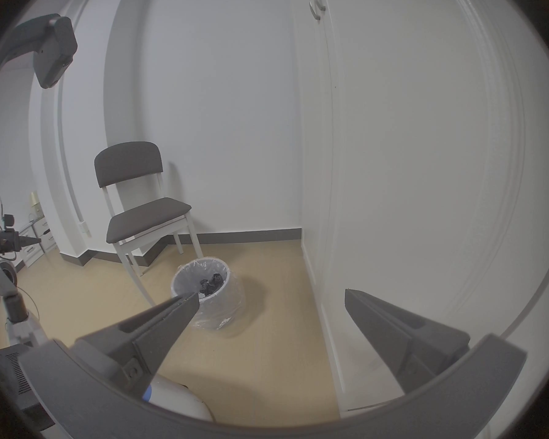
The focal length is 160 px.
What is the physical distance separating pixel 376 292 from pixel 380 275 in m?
0.03

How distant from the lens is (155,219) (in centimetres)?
54.5

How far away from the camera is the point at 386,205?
0.19m

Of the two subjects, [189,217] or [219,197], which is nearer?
[189,217]

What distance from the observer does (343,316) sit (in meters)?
0.33

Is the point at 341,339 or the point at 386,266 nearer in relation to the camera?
the point at 386,266

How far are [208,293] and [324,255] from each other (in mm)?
456

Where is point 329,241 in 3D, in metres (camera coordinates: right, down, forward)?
(0.154, 0.061, 0.427)

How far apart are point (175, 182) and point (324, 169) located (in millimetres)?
972

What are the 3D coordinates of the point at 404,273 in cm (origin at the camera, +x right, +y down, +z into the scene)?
(16.1, 6.8, 15.9)

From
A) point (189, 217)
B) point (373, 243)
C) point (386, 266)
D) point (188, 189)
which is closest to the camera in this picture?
point (386, 266)

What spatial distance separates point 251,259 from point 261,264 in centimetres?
8.5

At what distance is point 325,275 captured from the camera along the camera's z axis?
47.8cm

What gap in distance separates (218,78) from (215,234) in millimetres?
1026

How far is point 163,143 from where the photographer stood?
830 mm

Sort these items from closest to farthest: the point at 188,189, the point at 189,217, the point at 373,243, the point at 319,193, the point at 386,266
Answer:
the point at 386,266, the point at 373,243, the point at 319,193, the point at 189,217, the point at 188,189

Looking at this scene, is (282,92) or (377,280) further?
(282,92)

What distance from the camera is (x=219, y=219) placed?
1082 millimetres

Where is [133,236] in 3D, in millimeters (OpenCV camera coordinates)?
(-538, 67, 474)

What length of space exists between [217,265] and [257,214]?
20.91 inches

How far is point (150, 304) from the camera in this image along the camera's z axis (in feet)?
1.91

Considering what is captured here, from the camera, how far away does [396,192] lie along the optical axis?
0.17 metres

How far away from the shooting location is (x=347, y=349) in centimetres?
29.4
